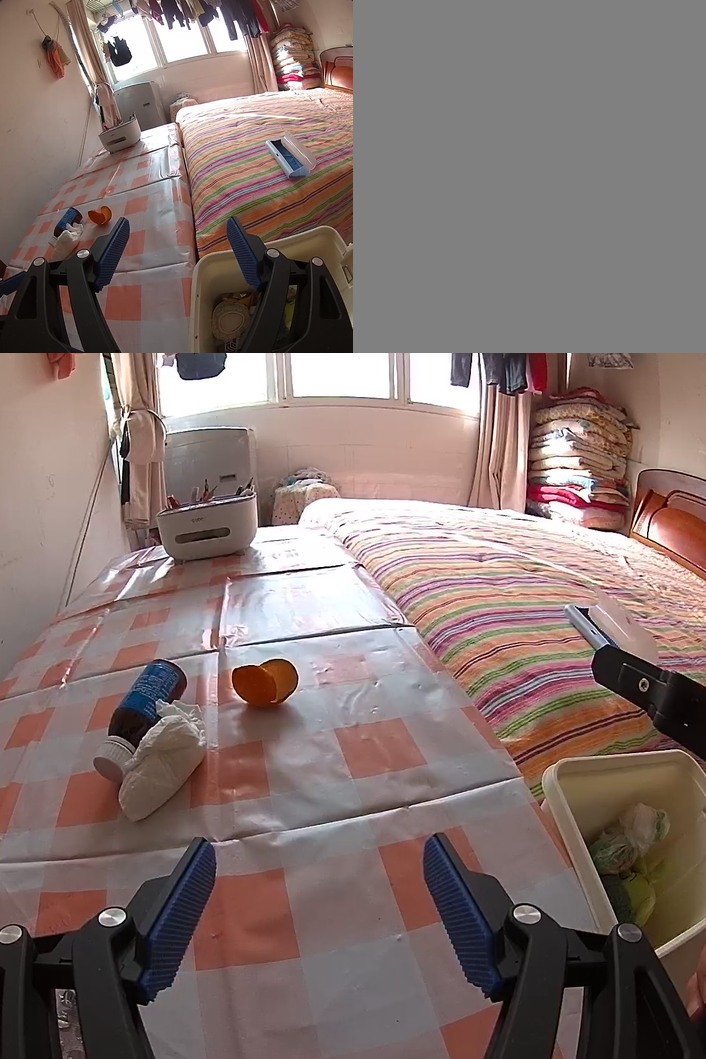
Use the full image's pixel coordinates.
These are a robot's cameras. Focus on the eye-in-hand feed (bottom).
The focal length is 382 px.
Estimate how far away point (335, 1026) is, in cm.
14.5
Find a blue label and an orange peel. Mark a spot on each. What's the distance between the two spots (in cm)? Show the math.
Blue label: pixel (143, 709), depth ≈ 27.2 cm
Orange peel: pixel (265, 683), depth ≈ 30.6 cm
Offset in the image plane ≈ 9.5 cm
Depth offset = 30.6 - 27.2 = 3.4 cm
Distance = √(offset in the image plane² + depth offset²) = √(9.5² + 3.4²) = 10.1 cm
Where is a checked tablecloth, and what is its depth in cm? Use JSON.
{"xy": [295, 755], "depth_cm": 28.2}
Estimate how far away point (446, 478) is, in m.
2.187
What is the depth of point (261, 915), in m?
0.191
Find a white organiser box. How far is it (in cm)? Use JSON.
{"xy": [206, 528], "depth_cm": 63.7}
